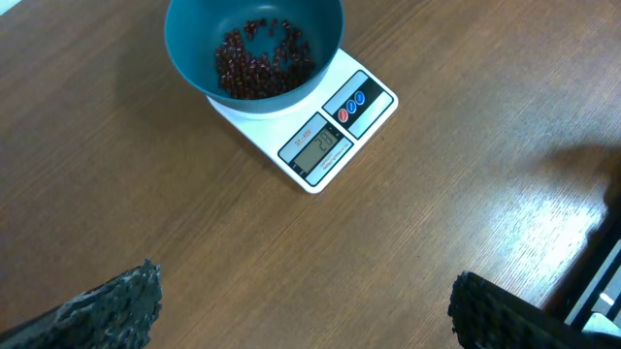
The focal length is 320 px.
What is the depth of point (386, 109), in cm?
36.3
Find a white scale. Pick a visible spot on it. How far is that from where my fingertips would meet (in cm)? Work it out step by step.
Where the fingertips would meet: pixel (307, 286), depth ~ 9.5 cm
White scale: pixel (311, 135), depth ~ 35.0 cm
Forward = object depth - fingertip depth = 35.0 - 9.5 = 25.5 cm
Right of the fingertips ~ 0.2 cm
Down from the fingertips ~ -7.8 cm
Straight-line distance = sqrt(forward**2 + right**2 + down**2) = sqrt(25.5**2 + 0.2**2 + (-7.8)**2) = 26.7 cm
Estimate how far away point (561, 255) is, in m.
0.333
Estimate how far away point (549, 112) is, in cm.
37.5
